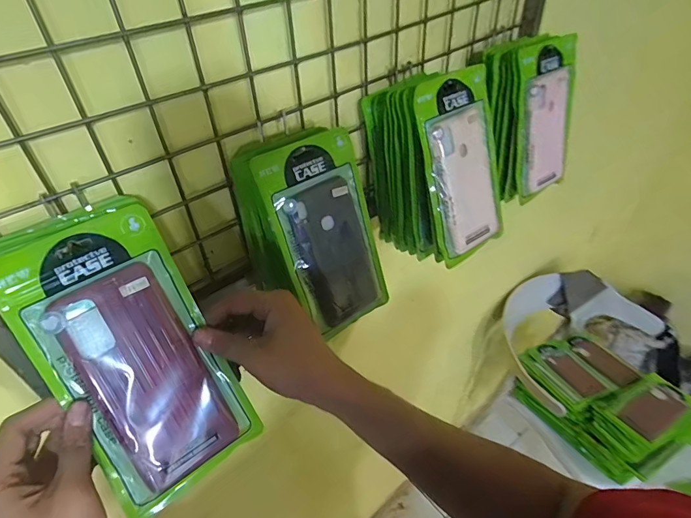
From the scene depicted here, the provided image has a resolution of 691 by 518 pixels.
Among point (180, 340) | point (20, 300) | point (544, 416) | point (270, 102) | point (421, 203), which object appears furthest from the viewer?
point (544, 416)

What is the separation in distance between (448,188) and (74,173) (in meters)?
0.373

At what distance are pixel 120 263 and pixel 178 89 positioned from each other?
0.166m

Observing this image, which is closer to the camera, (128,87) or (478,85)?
(128,87)

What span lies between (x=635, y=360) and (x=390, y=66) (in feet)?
6.198

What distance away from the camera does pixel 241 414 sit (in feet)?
1.055

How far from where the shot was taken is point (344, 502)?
3.911 ft

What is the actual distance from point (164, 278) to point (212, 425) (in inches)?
4.78

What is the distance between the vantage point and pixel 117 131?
0.334 meters

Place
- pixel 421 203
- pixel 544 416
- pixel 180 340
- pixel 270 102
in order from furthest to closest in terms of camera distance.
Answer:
pixel 544 416, pixel 421 203, pixel 270 102, pixel 180 340

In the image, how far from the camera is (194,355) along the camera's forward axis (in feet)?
1.014

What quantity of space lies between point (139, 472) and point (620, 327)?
77.46 inches

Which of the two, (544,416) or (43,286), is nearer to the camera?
(43,286)

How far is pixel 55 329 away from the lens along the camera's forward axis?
26.3 cm

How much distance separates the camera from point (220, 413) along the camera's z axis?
314 millimetres

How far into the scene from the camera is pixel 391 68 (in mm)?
502

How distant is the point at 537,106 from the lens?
551 mm

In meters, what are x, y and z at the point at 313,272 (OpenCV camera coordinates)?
(-0.035, 0.014, 0.423)

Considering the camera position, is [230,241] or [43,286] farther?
[230,241]

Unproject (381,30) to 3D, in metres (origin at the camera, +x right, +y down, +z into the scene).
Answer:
(0.041, -0.273, 0.485)

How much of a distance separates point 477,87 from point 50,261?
45.3 centimetres

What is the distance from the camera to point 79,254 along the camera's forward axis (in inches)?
10.82

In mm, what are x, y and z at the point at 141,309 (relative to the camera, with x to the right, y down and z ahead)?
(-154, 38, 290)
